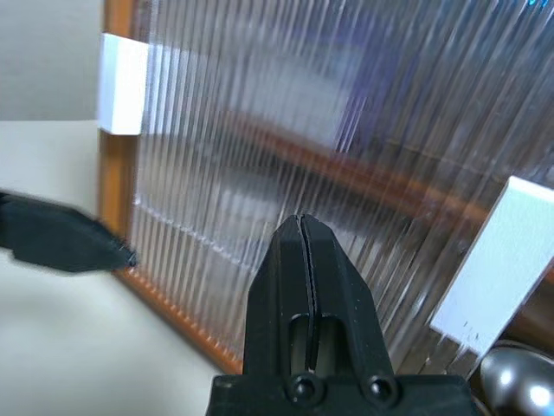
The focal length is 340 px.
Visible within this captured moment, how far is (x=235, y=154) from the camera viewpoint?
7.36 inches

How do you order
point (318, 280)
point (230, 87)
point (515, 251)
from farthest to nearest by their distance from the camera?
point (230, 87) → point (515, 251) → point (318, 280)

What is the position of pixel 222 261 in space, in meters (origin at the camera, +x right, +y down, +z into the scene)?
(-0.031, 0.033, 0.210)

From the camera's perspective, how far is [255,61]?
0.169m

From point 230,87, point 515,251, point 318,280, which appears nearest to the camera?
point 318,280

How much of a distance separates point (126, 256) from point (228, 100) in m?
0.095

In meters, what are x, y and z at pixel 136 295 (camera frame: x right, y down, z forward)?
(-0.109, 0.071, 0.273)

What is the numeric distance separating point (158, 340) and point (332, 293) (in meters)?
0.212

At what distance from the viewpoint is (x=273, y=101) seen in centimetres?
17.1

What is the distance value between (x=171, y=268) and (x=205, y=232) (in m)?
0.046

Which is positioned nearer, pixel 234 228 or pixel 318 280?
pixel 318 280

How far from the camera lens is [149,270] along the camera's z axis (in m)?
0.253

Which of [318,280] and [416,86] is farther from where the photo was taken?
[416,86]

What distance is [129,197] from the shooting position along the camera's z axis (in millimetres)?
243

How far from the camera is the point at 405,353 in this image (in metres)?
0.136

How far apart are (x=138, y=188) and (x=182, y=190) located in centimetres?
4.3

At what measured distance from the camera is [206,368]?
0.233 metres

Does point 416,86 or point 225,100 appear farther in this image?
point 225,100

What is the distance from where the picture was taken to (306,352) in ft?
0.233

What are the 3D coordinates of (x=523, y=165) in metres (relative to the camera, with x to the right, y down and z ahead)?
(0.087, -0.015, 0.117)

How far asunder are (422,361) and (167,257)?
0.560 feet

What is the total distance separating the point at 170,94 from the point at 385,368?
0.187 meters

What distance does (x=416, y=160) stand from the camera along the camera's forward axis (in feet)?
0.423
